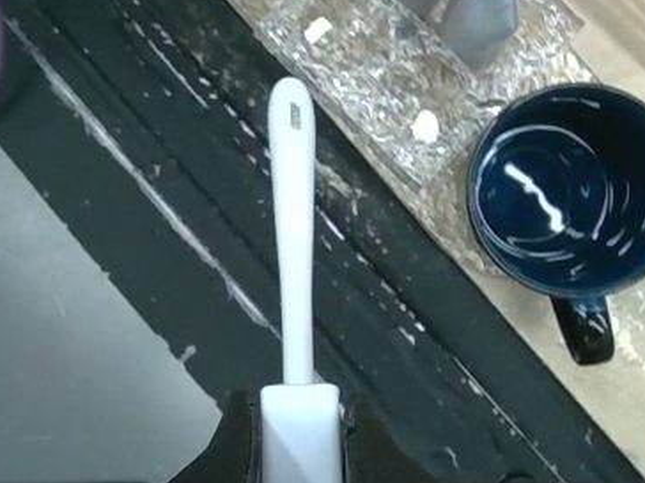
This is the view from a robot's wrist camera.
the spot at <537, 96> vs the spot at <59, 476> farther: spot at <59, 476>
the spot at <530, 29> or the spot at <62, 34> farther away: spot at <62, 34>
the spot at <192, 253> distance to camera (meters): 0.410
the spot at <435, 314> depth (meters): 0.409
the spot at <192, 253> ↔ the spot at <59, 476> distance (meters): 0.143
